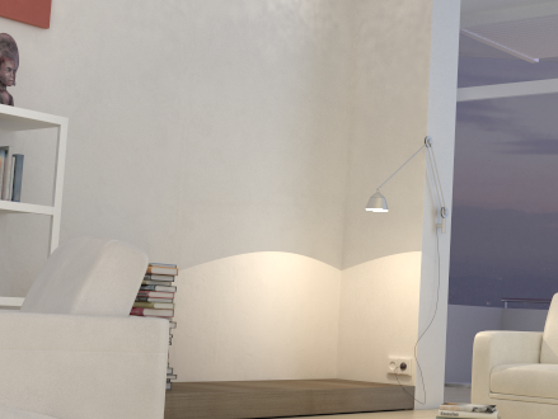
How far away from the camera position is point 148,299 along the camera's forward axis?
6.32 meters

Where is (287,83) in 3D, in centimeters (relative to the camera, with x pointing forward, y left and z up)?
(783, -6, 88)

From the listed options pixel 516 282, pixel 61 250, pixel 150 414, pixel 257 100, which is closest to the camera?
pixel 150 414

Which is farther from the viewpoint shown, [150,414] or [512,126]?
[512,126]

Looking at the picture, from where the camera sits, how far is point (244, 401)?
6.46 m

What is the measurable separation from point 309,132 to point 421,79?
0.88 meters

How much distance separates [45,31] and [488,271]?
28.8ft

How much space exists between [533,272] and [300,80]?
23.0 feet

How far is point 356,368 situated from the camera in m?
8.03

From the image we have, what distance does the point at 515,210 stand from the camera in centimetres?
1409

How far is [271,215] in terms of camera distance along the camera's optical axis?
768cm

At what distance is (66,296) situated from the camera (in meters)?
3.93

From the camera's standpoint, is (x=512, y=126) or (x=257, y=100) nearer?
(x=257, y=100)

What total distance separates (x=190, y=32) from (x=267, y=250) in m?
1.55

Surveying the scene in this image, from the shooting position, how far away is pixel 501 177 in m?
14.1

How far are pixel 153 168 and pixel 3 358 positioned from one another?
3.41 m

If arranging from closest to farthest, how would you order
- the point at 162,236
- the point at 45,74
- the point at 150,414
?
1. the point at 150,414
2. the point at 45,74
3. the point at 162,236

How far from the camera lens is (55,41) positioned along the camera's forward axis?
642cm

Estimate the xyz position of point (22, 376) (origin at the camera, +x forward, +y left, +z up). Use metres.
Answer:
(3.61, 0.79, -0.52)

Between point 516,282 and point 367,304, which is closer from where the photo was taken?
point 367,304

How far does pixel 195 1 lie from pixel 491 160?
7701mm

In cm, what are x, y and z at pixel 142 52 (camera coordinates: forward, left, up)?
(688, 81, 94)

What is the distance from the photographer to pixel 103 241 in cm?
397
